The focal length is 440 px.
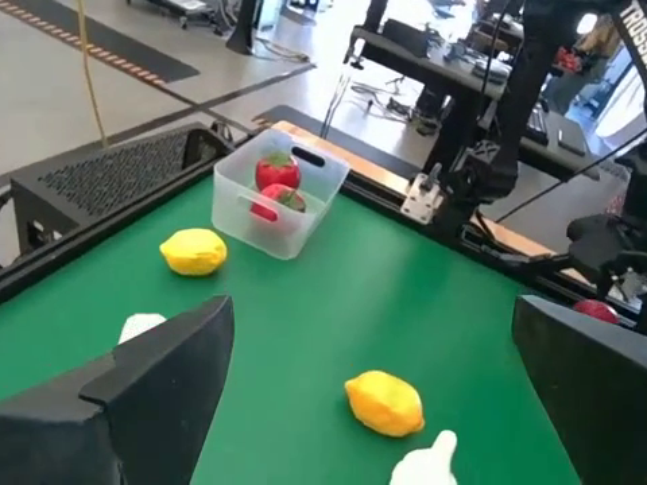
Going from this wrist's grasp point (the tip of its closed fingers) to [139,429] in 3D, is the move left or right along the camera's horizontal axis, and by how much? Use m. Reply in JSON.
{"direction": "left", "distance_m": 0.042}

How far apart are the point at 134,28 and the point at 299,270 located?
12.494 feet

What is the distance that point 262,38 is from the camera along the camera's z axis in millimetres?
4361

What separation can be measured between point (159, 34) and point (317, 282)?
12.567 ft

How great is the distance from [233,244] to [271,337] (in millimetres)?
150

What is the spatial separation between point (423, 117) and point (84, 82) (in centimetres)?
253.1

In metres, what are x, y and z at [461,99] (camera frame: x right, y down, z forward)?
(0.390, -0.404, 1.221)

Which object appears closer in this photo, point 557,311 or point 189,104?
point 557,311

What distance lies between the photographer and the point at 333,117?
3.380 m

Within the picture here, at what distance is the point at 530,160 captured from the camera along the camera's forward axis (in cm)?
120.0

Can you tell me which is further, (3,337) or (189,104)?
(189,104)

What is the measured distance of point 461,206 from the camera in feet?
2.294

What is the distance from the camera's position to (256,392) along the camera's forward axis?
0.406 m

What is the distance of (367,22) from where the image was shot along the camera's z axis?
1.269 metres

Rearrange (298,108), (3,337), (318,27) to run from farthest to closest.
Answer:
(318,27), (298,108), (3,337)

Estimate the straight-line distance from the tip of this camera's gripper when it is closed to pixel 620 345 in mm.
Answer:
52

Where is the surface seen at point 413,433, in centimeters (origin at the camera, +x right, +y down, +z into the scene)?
(8.8, 18.7, 42.2)

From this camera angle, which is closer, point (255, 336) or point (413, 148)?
point (255, 336)

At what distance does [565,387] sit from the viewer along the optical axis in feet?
0.284

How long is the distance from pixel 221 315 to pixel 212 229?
0.487 meters

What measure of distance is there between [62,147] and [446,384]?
2.168m

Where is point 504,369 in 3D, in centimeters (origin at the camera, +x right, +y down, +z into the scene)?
(22.5, 15.8, 53.1)

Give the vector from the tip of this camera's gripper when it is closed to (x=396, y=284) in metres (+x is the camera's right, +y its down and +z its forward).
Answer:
(0.089, 0.038, 0.492)

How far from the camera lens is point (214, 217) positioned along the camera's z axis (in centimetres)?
55.8

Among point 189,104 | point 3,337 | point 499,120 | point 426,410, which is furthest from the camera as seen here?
point 189,104

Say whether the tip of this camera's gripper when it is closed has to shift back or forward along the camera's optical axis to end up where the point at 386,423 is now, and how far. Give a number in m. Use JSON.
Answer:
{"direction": "forward", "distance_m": 0.281}

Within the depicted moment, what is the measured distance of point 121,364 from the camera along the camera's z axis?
7.2 centimetres
